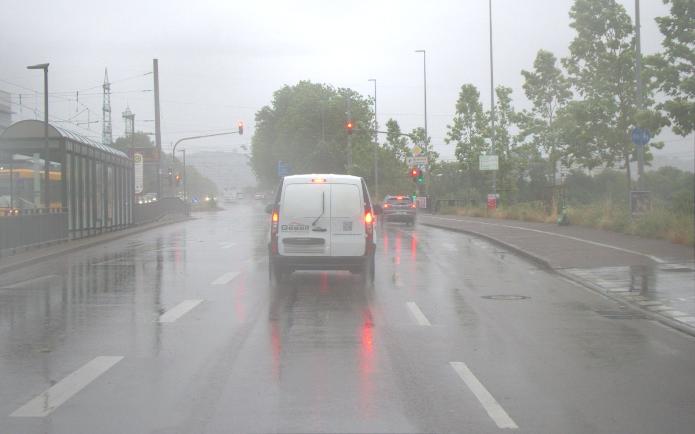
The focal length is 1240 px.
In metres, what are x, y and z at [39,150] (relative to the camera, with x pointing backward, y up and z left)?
(-34.87, 1.72, 8.58)

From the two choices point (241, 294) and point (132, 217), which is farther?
point (132, 217)

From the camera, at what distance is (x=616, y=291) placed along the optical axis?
60.8 ft

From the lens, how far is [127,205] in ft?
146

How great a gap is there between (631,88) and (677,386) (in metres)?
35.2

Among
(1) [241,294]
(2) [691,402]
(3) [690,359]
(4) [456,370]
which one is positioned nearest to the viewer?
(2) [691,402]

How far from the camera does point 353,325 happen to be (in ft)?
63.4

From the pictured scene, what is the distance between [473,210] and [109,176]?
39.6m

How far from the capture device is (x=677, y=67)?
3147 cm

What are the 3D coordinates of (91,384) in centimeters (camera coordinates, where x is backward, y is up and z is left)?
(-973, -134, 199)

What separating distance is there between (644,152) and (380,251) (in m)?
26.4

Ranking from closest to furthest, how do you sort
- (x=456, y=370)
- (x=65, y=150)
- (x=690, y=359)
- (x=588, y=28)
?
1. (x=456, y=370)
2. (x=690, y=359)
3. (x=65, y=150)
4. (x=588, y=28)

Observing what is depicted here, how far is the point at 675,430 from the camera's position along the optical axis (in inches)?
316

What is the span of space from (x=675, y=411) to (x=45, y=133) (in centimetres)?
2712

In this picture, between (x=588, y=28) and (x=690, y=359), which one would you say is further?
(x=588, y=28)

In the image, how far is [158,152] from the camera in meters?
65.4

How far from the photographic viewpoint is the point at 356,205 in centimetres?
1936

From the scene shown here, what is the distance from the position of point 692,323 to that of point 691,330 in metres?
0.55

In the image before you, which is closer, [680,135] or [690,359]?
[690,359]

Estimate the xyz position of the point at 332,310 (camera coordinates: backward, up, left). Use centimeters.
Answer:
(-1925, -151, 20)

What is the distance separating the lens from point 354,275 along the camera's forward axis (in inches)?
762

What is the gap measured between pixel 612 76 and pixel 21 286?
81.6 ft

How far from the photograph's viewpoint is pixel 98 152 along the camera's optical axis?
124 ft
